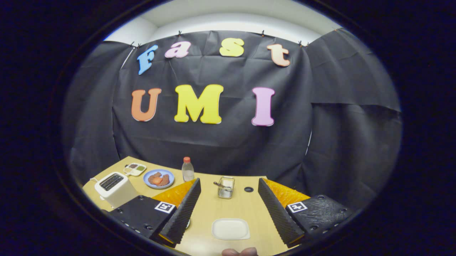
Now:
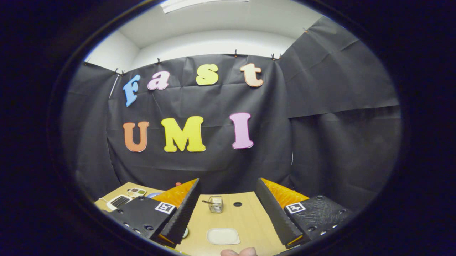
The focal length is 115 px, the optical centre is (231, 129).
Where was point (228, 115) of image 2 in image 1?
[251, 87]
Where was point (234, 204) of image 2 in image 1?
[245, 189]
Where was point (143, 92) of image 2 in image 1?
[159, 60]
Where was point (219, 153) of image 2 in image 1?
[235, 127]
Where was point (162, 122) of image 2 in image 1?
[176, 89]
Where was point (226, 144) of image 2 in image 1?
[244, 118]
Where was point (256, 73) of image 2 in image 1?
[283, 54]
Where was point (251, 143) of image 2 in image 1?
[272, 121]
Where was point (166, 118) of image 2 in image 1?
[181, 85]
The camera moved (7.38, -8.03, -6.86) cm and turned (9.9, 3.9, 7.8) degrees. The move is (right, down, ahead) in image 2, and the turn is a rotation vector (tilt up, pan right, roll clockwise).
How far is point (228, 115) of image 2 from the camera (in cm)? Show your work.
In image 1: (251, 87)
Lens distortion: too large to triangulate
Depth ≈ 87.5 cm
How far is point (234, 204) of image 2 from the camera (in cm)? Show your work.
In image 1: (245, 189)
Lens distortion: too large to triangulate
Depth ≈ 58.4 cm
